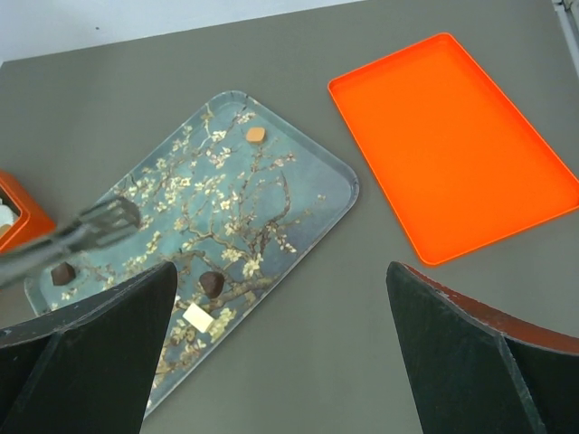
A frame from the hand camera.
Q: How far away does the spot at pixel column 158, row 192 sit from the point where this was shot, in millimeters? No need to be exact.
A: 547 mm.
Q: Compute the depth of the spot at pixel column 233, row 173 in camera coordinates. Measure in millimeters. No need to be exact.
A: 528 mm.
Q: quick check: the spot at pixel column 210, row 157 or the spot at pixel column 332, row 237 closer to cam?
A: The spot at pixel column 332, row 237.
